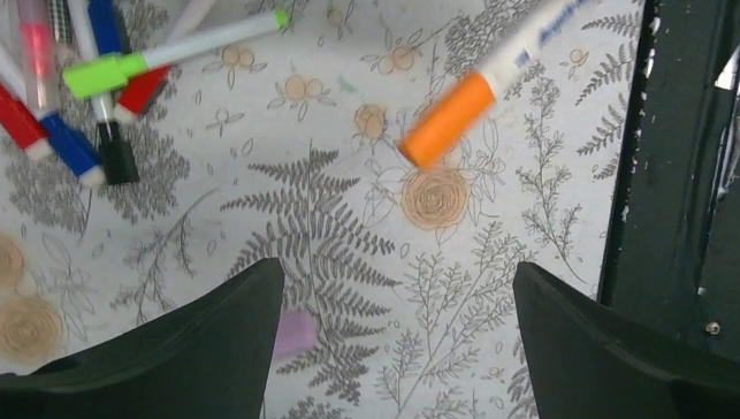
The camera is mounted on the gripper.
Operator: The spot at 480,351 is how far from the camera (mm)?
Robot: It's roughly 309 millimetres from the lens.
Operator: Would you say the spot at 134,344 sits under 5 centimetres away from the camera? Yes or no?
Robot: No.
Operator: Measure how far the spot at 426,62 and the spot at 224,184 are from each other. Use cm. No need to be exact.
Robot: Somewhere around 13 centimetres.
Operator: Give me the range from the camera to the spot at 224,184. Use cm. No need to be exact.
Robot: Close to 28 centimetres.
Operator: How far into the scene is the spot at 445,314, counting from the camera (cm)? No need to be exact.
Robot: Estimated at 30 centimetres.
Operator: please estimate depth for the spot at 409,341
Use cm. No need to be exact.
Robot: It's roughly 30 centimetres from the lens.
